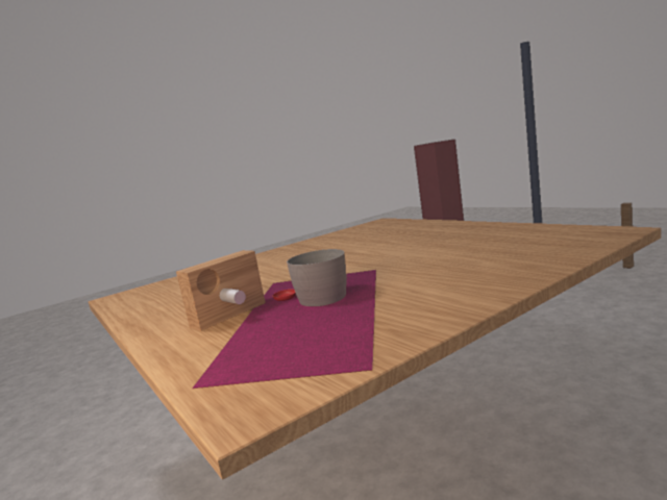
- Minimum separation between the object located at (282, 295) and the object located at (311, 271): 1.8 cm
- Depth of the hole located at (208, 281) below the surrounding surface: 1.2 cm
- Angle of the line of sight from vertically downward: 78 degrees
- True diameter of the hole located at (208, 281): 5.4 cm
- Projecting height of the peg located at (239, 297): 5.4 cm
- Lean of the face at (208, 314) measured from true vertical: 0 degrees
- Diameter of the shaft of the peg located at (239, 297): 2.8 cm
